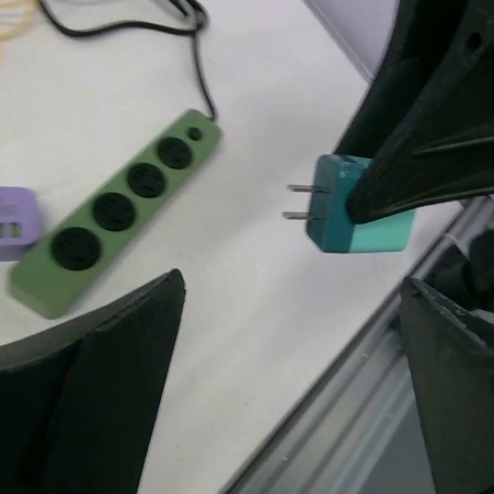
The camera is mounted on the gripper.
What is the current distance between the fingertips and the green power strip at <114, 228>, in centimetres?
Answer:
25.8
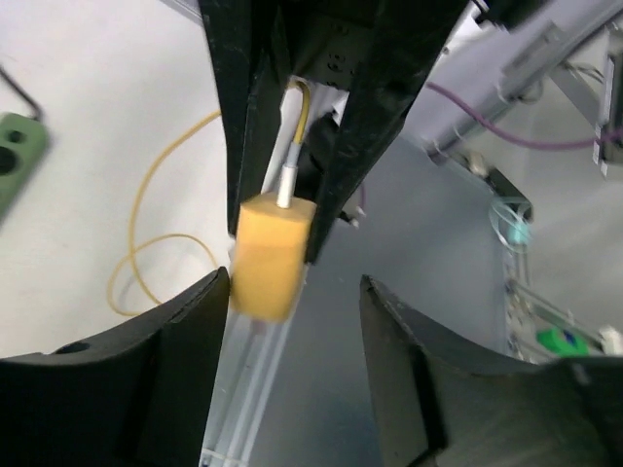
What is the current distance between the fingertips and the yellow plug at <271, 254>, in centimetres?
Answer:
1.5
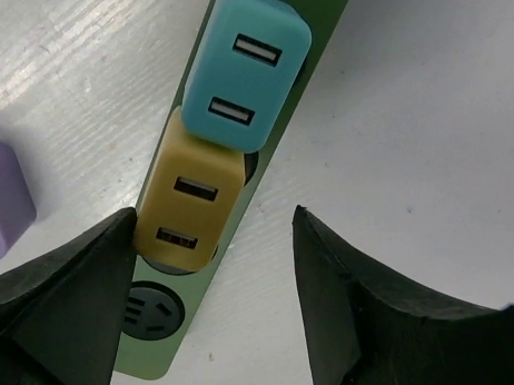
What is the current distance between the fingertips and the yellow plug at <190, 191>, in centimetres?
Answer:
2.4
